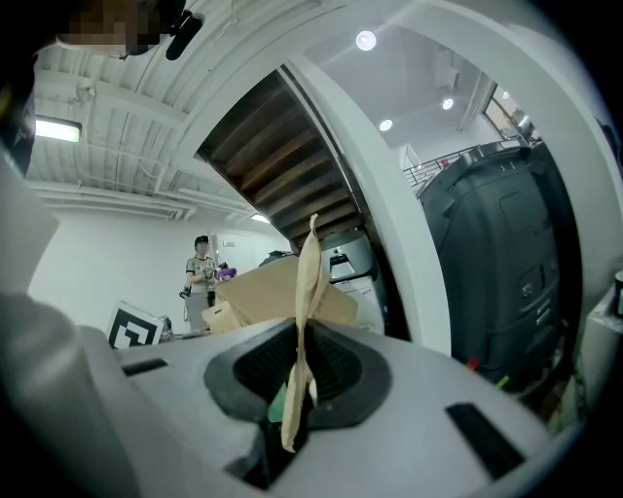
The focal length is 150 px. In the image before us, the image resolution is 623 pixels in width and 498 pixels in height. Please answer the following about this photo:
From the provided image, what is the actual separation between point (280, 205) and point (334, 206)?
0.758 metres

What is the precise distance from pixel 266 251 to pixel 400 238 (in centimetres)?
344.5

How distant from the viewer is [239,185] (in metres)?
1.750

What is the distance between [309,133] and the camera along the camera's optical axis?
128.5 cm

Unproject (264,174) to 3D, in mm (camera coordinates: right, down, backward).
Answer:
(-492, -890, -1635)

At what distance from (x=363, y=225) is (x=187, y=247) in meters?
2.916

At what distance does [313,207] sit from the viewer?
2.003 metres

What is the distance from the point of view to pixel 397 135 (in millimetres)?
4261

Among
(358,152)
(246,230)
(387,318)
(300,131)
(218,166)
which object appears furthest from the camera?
(246,230)

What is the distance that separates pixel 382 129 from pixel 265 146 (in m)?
5.145

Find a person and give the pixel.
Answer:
(200,267)

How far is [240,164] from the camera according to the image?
153.2 cm

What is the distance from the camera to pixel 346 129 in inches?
18.66

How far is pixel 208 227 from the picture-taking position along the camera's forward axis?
2535 mm

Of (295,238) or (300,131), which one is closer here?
(300,131)

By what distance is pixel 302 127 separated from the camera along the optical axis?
49.69 inches

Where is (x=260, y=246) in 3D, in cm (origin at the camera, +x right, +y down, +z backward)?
(-108.5, -3.6, -348.1)

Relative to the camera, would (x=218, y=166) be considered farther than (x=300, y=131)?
Yes
